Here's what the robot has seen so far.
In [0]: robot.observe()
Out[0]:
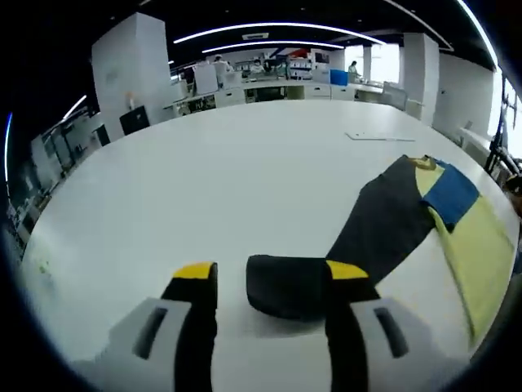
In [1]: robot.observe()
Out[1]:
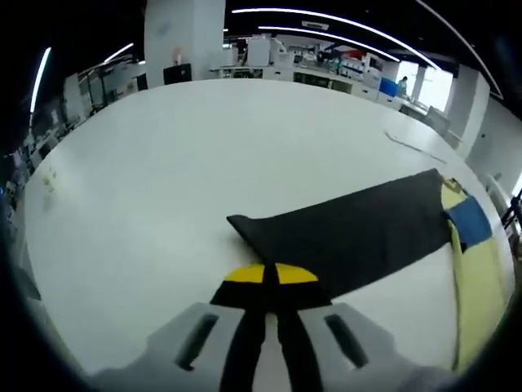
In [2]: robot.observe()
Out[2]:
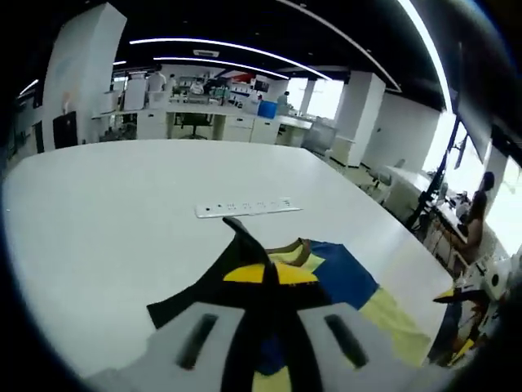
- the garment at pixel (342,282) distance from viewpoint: 0.294 m
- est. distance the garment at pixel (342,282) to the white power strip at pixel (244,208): 0.295 m
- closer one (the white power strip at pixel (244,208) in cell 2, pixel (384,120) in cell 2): the white power strip at pixel (244,208) in cell 2
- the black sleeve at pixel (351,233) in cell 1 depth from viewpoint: 0.156 m
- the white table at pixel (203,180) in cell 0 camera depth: 0.318 m
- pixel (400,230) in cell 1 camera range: 0.158 m
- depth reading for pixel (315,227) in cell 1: 0.161 m
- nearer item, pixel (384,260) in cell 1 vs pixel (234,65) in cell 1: pixel (384,260) in cell 1
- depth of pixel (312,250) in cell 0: 0.188 m
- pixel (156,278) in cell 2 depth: 0.218 m
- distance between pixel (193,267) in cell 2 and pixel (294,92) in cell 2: 7.068 m
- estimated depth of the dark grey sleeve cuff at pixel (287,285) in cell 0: 0.143 m
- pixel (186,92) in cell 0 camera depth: 1.872 m
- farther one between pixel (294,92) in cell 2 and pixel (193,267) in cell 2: pixel (294,92) in cell 2
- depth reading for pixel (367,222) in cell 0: 0.206 m
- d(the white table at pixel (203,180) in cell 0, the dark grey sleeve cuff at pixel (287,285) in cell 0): 0.253 m
